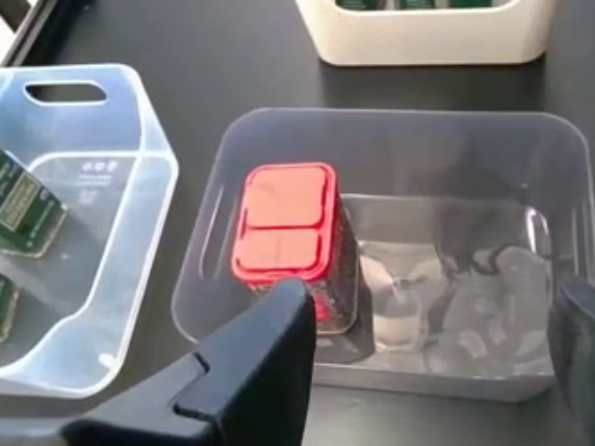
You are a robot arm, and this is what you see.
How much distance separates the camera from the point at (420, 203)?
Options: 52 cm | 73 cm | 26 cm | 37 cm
37 cm
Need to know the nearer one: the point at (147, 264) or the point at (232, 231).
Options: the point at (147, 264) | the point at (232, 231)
the point at (232, 231)
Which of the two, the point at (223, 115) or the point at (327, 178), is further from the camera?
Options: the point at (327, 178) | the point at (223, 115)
the point at (223, 115)
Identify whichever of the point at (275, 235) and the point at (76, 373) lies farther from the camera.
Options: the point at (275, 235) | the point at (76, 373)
the point at (76, 373)
